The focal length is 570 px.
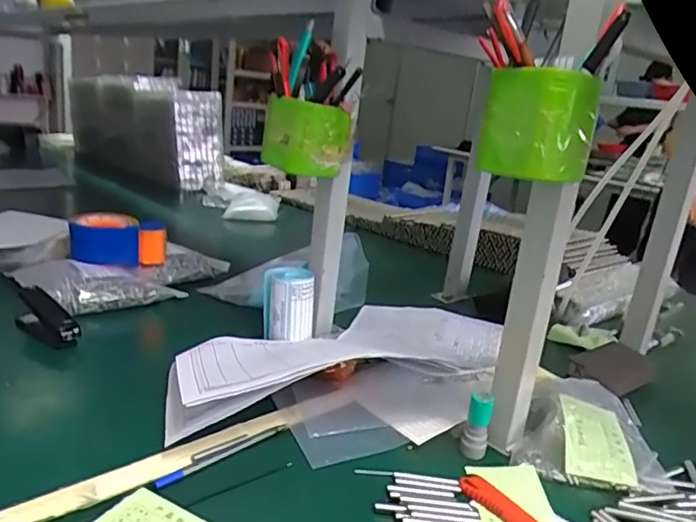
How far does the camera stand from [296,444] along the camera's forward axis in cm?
54.2

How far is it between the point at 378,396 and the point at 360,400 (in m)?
0.027

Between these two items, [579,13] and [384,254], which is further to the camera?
[384,254]

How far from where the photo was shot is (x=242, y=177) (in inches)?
79.25

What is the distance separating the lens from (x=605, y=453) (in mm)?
555

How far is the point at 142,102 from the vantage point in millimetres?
1884

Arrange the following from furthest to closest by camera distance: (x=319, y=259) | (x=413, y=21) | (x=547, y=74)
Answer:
(x=413, y=21) > (x=319, y=259) > (x=547, y=74)

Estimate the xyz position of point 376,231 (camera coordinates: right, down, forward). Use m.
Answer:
(0.076, -0.078, 1.502)

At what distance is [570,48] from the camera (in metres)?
0.487

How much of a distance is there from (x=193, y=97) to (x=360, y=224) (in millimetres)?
734

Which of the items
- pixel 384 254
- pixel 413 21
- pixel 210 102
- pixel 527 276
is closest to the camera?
pixel 527 276

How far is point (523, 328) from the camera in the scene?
1.778ft

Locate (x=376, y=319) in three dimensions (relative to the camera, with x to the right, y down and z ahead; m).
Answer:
(0.041, 0.087, 0.840)

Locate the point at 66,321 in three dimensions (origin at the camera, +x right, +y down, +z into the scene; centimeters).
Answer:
(-35.0, 7.5, 70.4)

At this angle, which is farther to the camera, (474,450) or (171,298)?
(171,298)

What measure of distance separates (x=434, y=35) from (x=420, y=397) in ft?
2.437

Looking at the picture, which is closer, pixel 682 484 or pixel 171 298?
pixel 682 484

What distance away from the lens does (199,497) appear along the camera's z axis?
18.53 inches

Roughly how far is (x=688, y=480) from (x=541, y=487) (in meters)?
0.158

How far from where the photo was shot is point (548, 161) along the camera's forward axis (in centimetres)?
43.2

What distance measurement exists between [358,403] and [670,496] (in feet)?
1.027

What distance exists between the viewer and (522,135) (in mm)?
433

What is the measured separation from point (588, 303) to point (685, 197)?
28.2 cm
